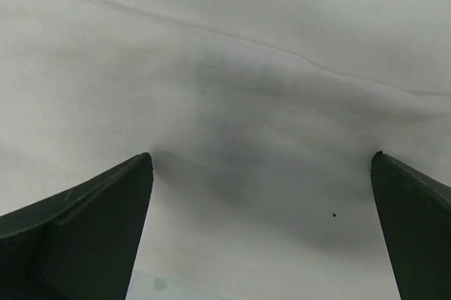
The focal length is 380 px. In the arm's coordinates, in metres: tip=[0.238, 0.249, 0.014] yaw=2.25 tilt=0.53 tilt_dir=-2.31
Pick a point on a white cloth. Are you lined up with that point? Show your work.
White cloth: pixel (262, 35)
Spot straight below the gripper: (262, 158)
Error right in the image ≈ 0.000 m
Error up in the image ≈ 0.050 m
Image right, in the arm's axes = (cos(yaw), sin(yaw)) = (cos(2.25), sin(2.25)) = (-0.628, 0.778)
Image up, in the arm's axes = (-sin(yaw), cos(yaw)) = (-0.778, -0.628)
Move = error right × image right + error up × image up = 0.000 × (-0.628, 0.778) + 0.050 × (-0.778, -0.628) = (-0.039, -0.031) m
Target = tip + move = (0.238, 0.249) + (-0.039, -0.031) = (0.199, 0.218) m
Length of the move = √((-0.039)² + (-0.031)²) = 0.050 m
Lined up (within 0.02 m)? 0.050 ≥ 0.02, so no
